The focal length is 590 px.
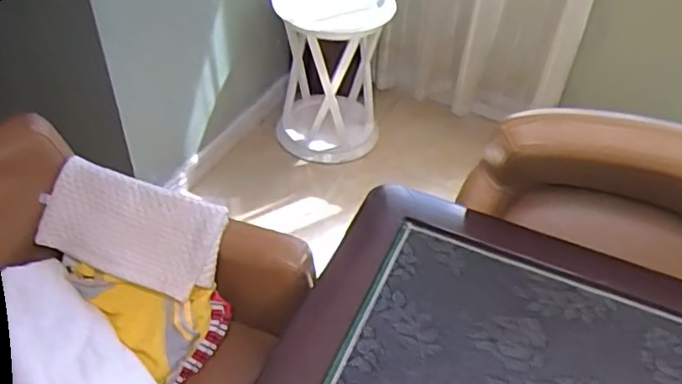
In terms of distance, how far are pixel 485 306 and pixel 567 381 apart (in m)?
0.14

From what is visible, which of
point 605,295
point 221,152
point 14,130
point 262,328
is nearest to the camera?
point 605,295

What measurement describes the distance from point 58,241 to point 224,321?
321 mm

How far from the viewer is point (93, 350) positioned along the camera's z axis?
94.6cm

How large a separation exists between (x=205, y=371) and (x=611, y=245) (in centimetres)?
85.9

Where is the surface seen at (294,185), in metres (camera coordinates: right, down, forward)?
(-0.161, -0.023, 2.027)

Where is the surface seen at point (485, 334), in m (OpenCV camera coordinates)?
(0.201, 0.198, 0.818)

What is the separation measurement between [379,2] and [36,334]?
148.9 centimetres

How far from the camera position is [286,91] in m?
2.05

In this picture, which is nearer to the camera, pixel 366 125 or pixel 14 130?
pixel 14 130

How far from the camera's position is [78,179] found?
101.1cm

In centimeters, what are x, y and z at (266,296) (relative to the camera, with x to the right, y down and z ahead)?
(-13.8, 19.2, 107.5)

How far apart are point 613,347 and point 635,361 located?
0.03 meters

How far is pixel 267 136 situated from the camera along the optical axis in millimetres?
2056

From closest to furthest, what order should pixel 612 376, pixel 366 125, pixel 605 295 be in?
1. pixel 612 376
2. pixel 605 295
3. pixel 366 125

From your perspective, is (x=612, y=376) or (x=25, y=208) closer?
(x=612, y=376)

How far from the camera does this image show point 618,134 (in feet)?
2.85

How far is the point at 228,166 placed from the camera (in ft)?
6.61

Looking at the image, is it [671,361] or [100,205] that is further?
[100,205]

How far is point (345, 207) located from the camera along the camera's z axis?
2.01 metres

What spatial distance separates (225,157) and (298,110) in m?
0.33

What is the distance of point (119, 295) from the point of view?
3.333 feet

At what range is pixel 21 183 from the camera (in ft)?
3.31
